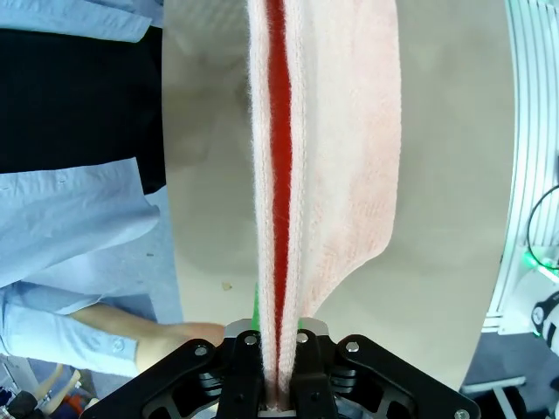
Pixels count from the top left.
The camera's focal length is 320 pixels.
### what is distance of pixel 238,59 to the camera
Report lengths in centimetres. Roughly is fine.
46 cm

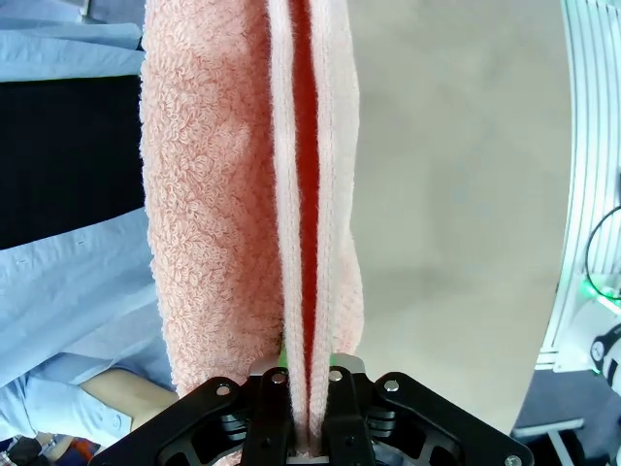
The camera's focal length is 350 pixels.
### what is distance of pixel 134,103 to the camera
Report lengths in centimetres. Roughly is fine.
42 cm

